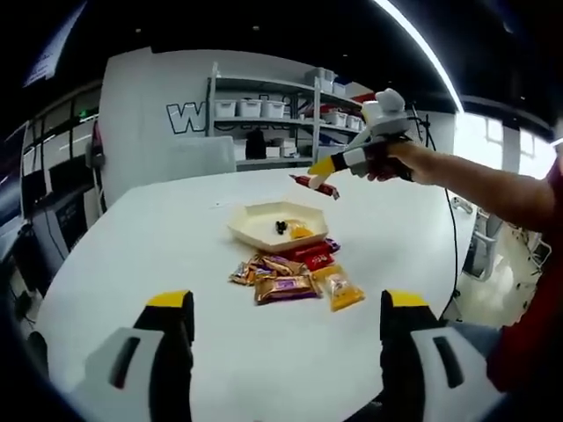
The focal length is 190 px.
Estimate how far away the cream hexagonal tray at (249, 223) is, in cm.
41.2
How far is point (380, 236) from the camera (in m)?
0.390
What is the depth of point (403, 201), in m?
0.659
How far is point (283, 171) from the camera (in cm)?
118.4
